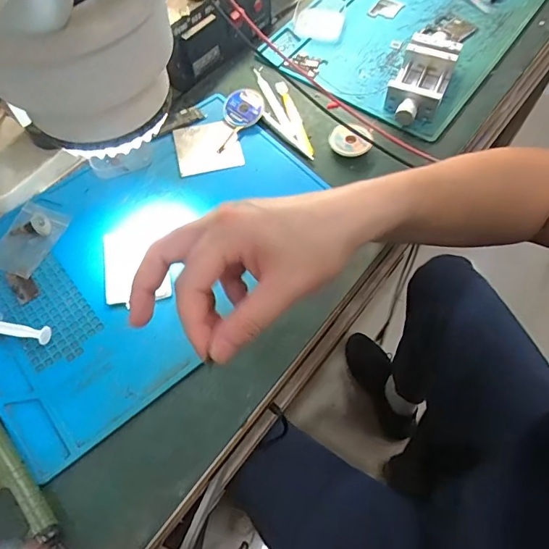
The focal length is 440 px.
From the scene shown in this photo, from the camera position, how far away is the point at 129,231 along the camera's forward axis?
417 millimetres

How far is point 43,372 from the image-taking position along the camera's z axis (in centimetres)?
35.9

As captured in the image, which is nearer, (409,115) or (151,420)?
(151,420)

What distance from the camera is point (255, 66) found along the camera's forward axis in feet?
1.73

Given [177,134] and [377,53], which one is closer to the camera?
[177,134]

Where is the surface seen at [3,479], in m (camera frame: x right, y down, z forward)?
(-0.186, 0.141, 0.301)

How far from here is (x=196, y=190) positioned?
446 millimetres

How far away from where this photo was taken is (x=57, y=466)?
1.063ft

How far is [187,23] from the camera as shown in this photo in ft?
1.47

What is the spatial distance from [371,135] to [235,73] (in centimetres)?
19.6

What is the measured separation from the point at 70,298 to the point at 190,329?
0.642 feet

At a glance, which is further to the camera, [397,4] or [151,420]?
[397,4]

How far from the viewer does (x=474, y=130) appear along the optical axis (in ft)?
1.59

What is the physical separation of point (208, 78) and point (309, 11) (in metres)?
0.18

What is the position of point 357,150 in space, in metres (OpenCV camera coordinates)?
(0.085, -0.127, 0.448)

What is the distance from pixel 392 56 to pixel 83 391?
0.49m

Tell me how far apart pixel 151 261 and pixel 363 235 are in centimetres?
13.0

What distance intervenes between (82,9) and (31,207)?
28.9 cm

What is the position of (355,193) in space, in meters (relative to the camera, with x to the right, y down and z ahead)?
(0.050, -0.050, 0.270)

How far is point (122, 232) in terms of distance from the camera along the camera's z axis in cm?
41.5

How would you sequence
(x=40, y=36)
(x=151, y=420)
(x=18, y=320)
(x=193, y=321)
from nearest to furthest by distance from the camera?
(x=40, y=36)
(x=193, y=321)
(x=151, y=420)
(x=18, y=320)

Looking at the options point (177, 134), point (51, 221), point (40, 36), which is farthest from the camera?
point (177, 134)

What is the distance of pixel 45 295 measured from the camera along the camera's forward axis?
39.3cm
